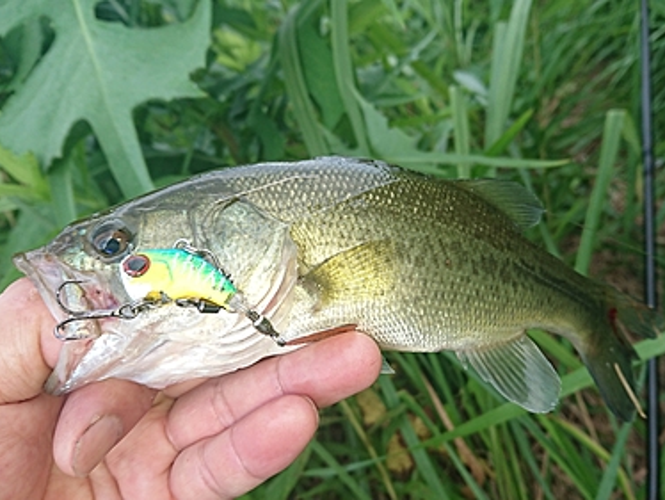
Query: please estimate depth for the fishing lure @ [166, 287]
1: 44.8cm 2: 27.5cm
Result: 2: 27.5cm
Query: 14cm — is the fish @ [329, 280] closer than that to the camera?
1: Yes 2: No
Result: 2: No
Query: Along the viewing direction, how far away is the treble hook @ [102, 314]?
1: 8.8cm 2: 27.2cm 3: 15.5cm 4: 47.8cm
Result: 2: 27.2cm
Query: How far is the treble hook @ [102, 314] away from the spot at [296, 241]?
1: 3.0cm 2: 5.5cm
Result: 2: 5.5cm
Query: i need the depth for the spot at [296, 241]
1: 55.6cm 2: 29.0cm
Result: 2: 29.0cm
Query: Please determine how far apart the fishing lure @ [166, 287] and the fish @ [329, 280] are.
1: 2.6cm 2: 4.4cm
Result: 2: 4.4cm
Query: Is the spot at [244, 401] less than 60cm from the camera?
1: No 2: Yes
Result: 2: Yes
